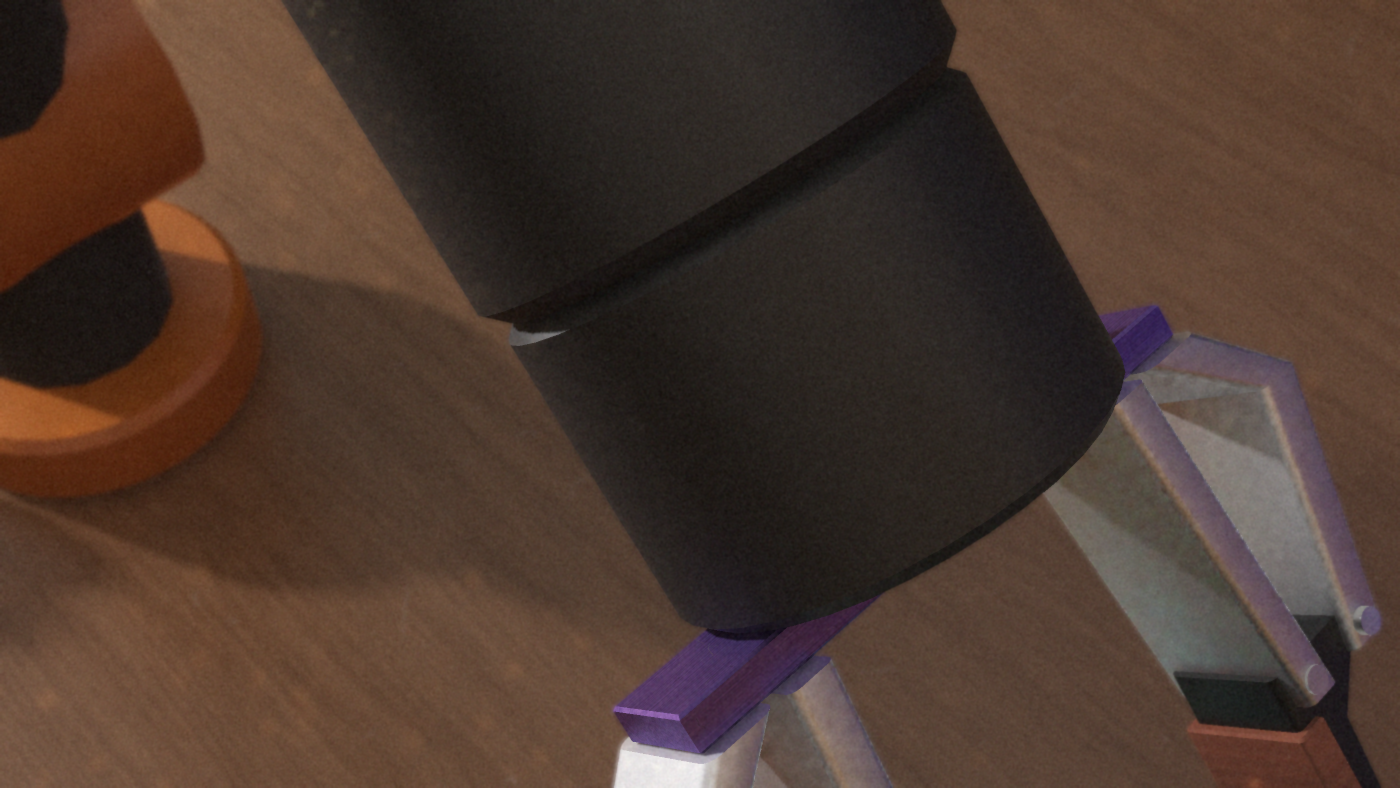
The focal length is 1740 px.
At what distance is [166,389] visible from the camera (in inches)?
25.08

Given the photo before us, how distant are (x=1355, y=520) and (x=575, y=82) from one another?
51.0cm

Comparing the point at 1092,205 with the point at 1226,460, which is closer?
the point at 1226,460

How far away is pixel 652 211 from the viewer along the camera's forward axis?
0.200 meters

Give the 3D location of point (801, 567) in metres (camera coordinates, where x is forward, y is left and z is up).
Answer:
(0.213, -0.012, -0.021)

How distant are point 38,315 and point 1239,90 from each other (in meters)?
0.506

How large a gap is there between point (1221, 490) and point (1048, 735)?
32.2 centimetres

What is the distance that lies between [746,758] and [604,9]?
0.300 ft

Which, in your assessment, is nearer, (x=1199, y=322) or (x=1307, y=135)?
(x=1199, y=322)

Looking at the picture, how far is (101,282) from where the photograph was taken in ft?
2.007

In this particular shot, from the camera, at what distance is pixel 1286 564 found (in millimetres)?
274

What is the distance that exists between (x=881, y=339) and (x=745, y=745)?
2.08 inches

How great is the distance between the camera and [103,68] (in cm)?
55.7

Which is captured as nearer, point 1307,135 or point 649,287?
point 649,287

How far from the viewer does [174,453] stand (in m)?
0.650

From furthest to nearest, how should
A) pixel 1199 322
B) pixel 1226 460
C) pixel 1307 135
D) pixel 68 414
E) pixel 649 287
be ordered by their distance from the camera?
pixel 1307 135 > pixel 1199 322 > pixel 68 414 > pixel 1226 460 > pixel 649 287

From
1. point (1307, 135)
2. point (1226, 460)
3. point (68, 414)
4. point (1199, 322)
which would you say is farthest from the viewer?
point (1307, 135)

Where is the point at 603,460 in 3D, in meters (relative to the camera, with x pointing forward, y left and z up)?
(0.225, 0.012, -0.009)

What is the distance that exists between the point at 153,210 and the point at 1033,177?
36.2 cm

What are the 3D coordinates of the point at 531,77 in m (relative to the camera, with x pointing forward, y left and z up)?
(0.197, 0.019, 0.036)

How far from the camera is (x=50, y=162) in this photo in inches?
21.80

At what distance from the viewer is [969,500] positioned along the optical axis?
0.210 m

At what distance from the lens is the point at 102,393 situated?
2.088 ft
